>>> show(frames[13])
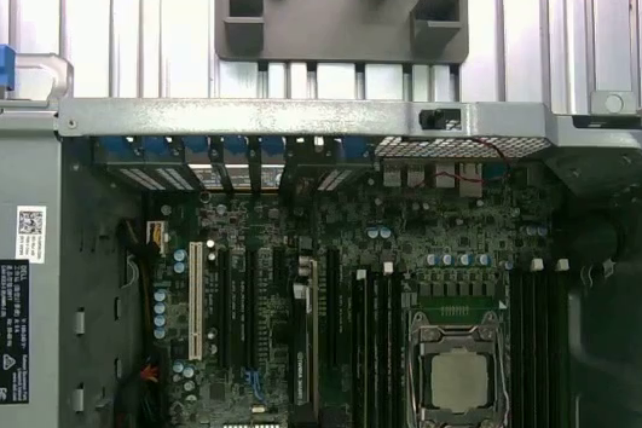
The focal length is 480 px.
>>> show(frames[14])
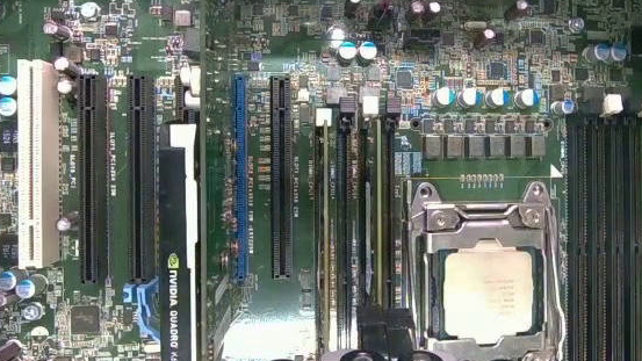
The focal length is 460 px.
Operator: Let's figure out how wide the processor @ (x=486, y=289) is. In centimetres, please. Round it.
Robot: 4 cm
